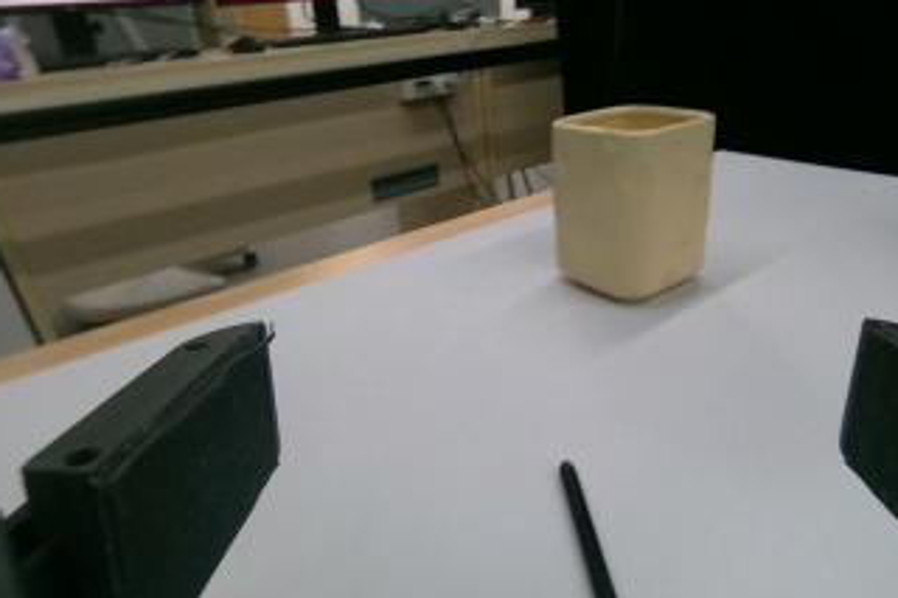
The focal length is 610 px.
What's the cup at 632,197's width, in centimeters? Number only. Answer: 9.8
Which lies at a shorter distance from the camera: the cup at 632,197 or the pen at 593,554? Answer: pen
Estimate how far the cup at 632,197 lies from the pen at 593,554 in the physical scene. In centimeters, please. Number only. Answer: 21.2
